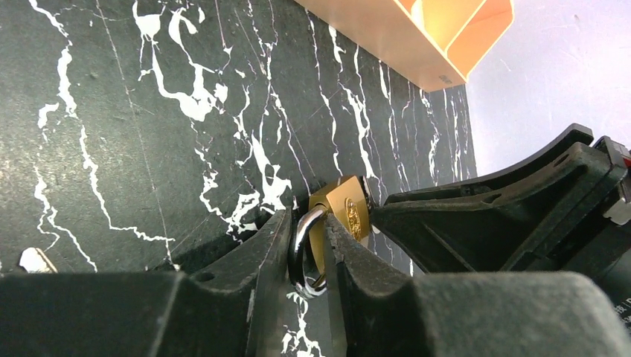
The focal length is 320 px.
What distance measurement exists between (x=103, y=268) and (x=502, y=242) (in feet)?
0.569

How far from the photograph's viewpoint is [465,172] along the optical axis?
476mm

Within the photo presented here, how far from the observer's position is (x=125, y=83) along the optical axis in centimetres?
10.2

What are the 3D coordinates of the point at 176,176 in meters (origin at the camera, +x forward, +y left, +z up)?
(0.113, 0.047, 0.002)

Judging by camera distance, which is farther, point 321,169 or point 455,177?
point 455,177

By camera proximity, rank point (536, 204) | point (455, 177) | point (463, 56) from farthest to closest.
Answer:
point (455, 177), point (463, 56), point (536, 204)

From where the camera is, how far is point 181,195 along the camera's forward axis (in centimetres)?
11.4

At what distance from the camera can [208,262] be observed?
0.120 m

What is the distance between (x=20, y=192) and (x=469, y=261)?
192mm

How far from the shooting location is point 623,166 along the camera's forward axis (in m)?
0.121

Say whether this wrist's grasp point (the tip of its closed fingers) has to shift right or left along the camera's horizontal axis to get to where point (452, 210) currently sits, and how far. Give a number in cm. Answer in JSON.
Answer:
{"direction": "right", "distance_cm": 8.0}

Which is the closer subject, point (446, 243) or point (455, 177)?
point (446, 243)

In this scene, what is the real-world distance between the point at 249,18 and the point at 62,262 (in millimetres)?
122

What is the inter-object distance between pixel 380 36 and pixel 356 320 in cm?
21.1

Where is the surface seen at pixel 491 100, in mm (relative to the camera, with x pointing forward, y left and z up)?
(543, -309, 137)

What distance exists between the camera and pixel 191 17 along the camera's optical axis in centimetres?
12.4

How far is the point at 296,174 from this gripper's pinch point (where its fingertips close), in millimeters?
27

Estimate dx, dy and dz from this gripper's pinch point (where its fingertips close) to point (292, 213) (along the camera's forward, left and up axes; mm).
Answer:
(5, 6, 2)

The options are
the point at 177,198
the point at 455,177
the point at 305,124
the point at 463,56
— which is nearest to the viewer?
the point at 177,198

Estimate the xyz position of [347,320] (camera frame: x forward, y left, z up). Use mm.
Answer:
(75, -9, -32)

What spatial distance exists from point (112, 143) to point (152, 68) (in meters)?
0.031

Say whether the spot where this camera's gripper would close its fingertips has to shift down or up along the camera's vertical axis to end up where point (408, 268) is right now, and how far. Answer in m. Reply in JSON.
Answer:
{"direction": "down", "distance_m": 0.056}

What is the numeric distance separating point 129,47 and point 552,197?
0.174m

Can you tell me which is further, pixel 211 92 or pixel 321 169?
pixel 321 169

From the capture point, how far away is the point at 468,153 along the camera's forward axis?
0.508m

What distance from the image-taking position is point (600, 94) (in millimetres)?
467

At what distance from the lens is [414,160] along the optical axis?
12.10 inches
